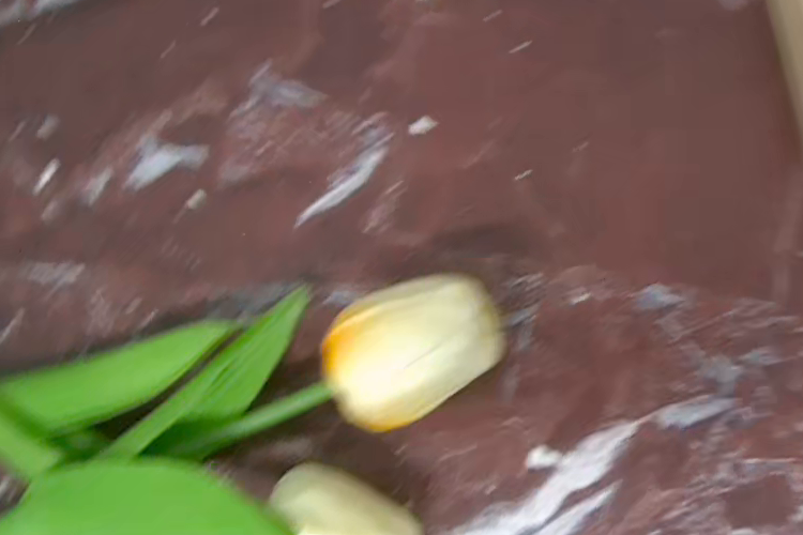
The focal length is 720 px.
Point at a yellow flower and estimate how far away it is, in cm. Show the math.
Position in the image: (417, 337)
Edges: (331, 387), (494, 306)
Size in the image = sqrt((494 - 331)^2 + (387 - 306)^2) = 182 px
Physical size: about 4.6 cm
Depth = focal length * physical size / size in the image = 720 * 4.6 / 182 = 18.2 cm
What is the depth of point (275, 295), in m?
0.227
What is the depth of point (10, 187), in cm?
23.8
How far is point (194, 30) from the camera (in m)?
0.234
